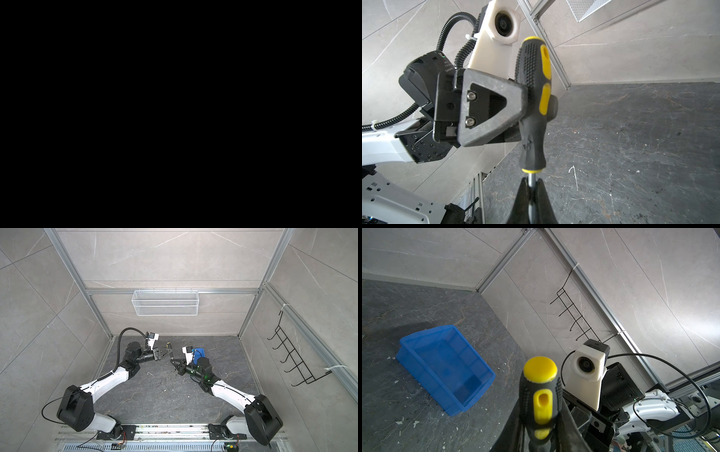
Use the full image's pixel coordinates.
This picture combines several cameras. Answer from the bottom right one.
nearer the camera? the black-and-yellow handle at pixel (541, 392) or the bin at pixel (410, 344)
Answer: The black-and-yellow handle
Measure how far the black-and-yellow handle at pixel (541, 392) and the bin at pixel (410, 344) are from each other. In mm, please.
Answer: 375 millimetres
